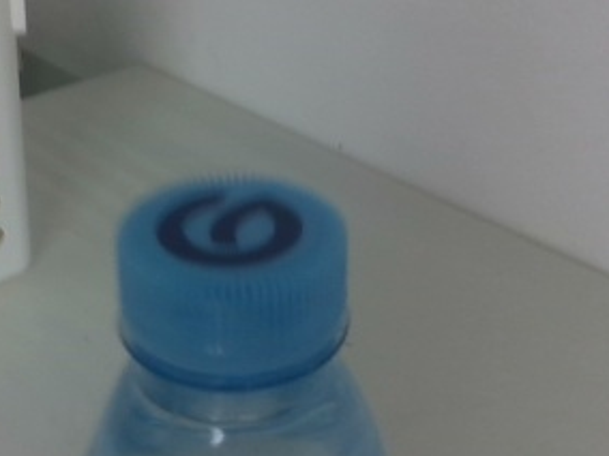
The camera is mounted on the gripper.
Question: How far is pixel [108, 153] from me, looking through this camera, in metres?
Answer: 0.546 m

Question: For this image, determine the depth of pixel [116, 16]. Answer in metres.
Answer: 0.620 m

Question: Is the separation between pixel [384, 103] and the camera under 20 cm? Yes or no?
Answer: no

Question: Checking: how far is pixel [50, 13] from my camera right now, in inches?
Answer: 26.7 in

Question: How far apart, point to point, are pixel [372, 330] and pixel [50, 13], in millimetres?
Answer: 394 mm

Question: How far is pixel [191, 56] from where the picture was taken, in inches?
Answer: 22.9 in

